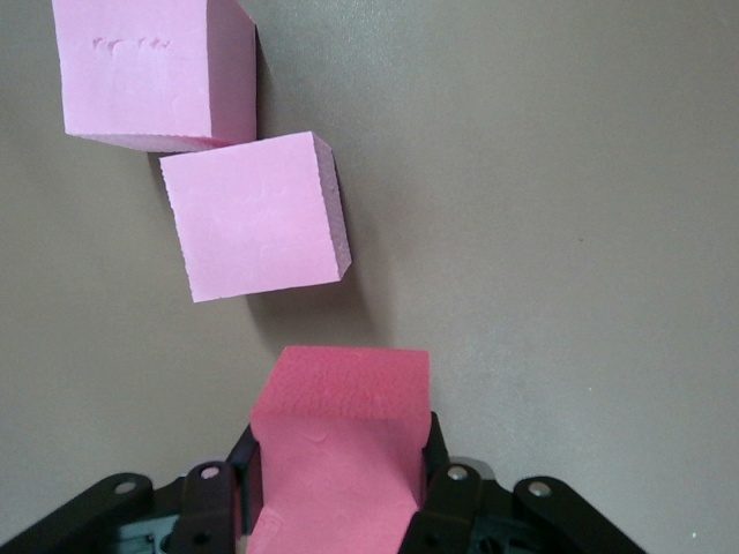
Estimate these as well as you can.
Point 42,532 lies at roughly 9.2cm from the camera.
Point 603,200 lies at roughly 22.8cm from the camera.
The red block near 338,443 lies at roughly 13.2cm from the camera.
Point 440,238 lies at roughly 23.6cm from the camera.
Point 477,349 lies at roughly 24.6cm from the camera.
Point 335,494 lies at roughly 13.5cm from the camera.
